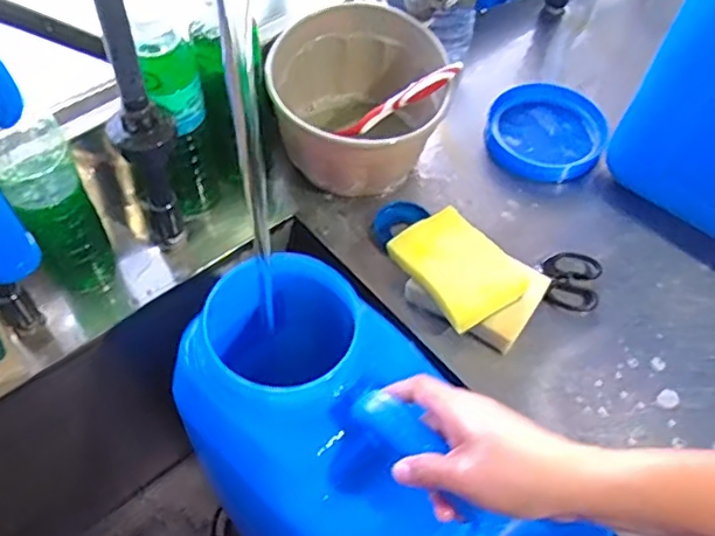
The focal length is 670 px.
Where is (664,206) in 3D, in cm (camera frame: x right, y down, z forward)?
(29.0, -5.8, 65.7)

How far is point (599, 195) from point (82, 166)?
49.7 cm

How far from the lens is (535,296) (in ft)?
1.890

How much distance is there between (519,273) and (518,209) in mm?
116

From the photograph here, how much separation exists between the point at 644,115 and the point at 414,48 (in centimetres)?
22.0

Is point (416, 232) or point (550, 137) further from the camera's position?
point (550, 137)

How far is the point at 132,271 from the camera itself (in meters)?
0.638

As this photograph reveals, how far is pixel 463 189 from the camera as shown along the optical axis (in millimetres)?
680

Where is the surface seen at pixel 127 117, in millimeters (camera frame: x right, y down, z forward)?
(-171, -112, 491)

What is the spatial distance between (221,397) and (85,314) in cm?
25.0

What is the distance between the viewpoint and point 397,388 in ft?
1.433

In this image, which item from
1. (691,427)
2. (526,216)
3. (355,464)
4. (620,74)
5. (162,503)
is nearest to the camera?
(355,464)

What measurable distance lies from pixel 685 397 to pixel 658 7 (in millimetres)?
644

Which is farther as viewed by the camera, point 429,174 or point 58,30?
point 429,174

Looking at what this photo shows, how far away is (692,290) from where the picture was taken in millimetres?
636

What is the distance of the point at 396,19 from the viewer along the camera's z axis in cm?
65.4

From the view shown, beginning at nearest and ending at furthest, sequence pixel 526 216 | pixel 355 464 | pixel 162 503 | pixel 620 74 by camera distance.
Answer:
pixel 355 464, pixel 526 216, pixel 162 503, pixel 620 74

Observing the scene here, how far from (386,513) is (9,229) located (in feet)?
1.051

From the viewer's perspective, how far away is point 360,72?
0.704 metres

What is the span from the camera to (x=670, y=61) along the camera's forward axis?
0.572m

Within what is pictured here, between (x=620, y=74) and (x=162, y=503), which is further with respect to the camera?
(x=620, y=74)

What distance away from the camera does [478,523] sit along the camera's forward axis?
1.339 feet

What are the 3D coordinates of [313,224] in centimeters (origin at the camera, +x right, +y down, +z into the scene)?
(-4.3, -4.2, 64.7)
